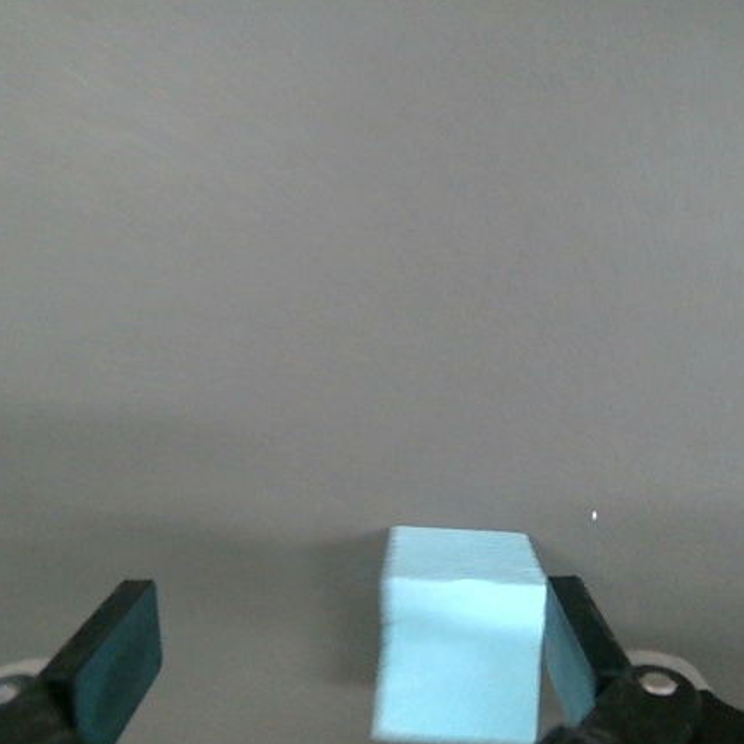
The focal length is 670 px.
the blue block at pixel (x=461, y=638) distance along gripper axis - 65 mm
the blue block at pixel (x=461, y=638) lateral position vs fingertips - right by 33 mm
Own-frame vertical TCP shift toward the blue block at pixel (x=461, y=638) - down
